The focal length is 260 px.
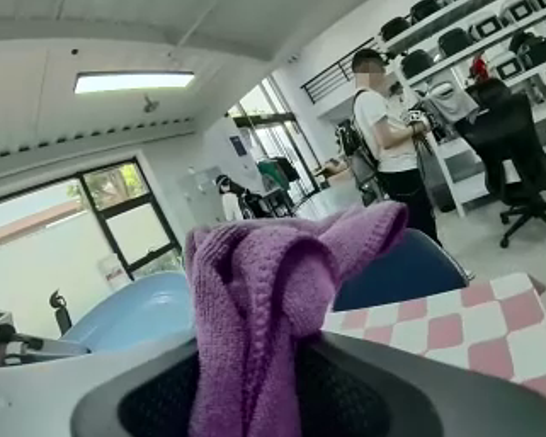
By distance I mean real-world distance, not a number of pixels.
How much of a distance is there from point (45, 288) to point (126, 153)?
2278 mm

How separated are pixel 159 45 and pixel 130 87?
474mm

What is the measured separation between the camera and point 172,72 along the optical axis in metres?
2.205

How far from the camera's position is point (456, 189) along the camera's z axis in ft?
7.879

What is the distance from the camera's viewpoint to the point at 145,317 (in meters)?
0.308

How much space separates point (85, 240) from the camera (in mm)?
3051

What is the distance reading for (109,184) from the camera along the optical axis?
3.504 meters

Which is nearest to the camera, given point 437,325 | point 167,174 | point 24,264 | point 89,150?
point 437,325

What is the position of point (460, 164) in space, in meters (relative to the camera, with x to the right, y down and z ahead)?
(2.156, -0.603, 2.576)

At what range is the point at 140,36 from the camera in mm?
1750

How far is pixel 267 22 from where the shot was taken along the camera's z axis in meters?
2.686

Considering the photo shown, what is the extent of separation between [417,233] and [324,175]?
7059 mm

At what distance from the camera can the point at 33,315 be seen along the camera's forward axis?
225.5 centimetres

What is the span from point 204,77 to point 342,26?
5.804 m

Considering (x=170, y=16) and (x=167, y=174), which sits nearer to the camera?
(x=170, y=16)

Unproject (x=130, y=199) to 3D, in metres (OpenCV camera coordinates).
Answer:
(-2.238, -0.281, 3.695)

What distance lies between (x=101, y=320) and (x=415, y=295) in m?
0.807

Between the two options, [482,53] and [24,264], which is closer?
[482,53]

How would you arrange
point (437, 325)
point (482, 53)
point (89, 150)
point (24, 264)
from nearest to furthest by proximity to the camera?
point (437, 325)
point (482, 53)
point (24, 264)
point (89, 150)

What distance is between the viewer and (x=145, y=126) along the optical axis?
3819mm

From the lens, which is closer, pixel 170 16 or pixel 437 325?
pixel 437 325

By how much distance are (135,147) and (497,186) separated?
4.453m

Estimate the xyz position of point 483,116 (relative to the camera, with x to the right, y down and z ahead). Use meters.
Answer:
(1.275, -0.596, 1.245)
